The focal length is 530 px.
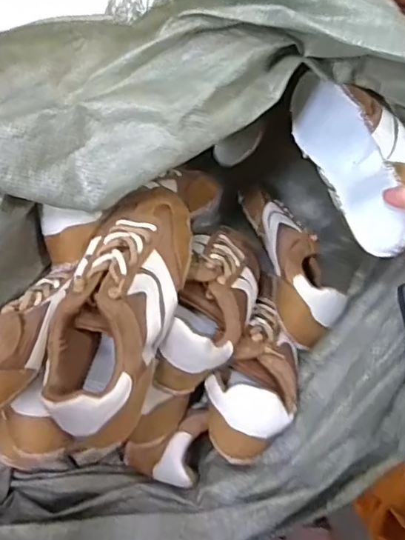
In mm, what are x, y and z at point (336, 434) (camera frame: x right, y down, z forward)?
(118, 139, 494)

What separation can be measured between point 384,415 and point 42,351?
1.021 ft

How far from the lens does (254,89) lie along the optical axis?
0.480 metres

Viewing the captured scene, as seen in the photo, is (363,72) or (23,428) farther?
(363,72)

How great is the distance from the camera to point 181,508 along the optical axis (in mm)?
546

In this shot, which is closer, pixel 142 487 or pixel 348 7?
pixel 348 7

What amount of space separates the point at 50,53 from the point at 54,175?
11.5 cm

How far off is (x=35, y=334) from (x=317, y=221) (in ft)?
1.420

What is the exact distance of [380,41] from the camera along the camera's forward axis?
16.34 inches

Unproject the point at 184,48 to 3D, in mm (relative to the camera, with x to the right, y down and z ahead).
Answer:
(-17, -212, 474)

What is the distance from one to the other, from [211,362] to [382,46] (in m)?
0.312

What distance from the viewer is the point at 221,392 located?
0.516m

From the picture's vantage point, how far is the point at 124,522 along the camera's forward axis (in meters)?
0.496

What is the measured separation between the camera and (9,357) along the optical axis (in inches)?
16.54

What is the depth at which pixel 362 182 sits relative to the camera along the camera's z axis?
0.498m

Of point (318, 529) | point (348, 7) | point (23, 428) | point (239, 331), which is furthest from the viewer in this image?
point (318, 529)

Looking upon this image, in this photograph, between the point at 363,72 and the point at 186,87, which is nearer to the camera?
the point at 186,87

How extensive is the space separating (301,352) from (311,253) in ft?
0.357

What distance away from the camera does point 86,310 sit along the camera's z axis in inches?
17.54

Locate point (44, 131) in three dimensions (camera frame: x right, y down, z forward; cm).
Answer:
(-13.7, -12.2, 44.2)

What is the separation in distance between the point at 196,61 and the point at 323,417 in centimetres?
34.2

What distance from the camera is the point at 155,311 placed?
0.462 metres

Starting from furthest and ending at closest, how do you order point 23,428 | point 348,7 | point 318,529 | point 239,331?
point 318,529 → point 239,331 → point 23,428 → point 348,7
